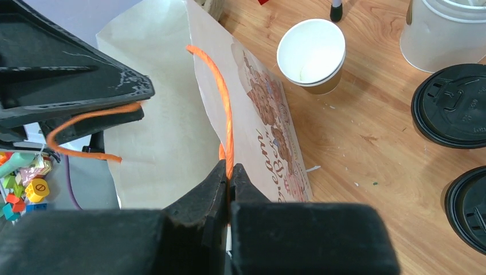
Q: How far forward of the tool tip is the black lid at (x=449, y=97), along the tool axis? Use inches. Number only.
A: 4.4
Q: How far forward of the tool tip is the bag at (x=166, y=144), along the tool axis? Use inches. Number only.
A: 3.6
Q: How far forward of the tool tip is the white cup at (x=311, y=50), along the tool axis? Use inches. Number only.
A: 8.7
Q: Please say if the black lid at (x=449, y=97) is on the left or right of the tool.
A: right
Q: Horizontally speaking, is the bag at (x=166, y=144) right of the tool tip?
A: no
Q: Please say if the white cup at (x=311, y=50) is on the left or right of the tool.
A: right
